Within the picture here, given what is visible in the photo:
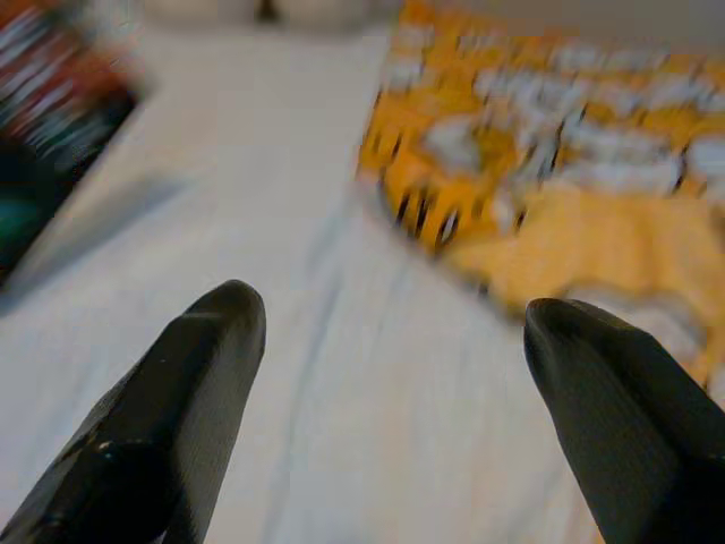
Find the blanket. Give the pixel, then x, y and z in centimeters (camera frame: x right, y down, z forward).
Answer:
(543, 149), at (20.5, -13.0, 51.4)

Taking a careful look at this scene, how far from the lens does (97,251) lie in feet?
1.127

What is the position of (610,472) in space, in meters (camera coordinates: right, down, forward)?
(0.040, 0.033, 0.072)

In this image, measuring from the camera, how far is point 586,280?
292 mm

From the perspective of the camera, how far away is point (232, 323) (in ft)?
0.272

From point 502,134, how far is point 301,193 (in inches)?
10.22

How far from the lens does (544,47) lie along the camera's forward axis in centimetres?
94.3

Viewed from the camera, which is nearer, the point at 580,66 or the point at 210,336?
the point at 210,336

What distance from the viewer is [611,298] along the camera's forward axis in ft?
0.899

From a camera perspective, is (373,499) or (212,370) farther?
(373,499)

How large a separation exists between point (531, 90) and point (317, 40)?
43.0cm

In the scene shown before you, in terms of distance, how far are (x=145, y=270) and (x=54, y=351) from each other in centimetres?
8.1

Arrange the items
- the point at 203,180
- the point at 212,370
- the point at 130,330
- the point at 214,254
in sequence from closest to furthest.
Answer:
1. the point at 212,370
2. the point at 130,330
3. the point at 214,254
4. the point at 203,180

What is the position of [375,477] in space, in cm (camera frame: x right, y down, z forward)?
(0.8, 10.3, 22.3)

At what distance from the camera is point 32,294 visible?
0.997 feet

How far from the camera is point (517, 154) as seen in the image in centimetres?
49.5

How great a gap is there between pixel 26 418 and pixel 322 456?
0.502ft

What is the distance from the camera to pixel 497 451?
0.235 meters
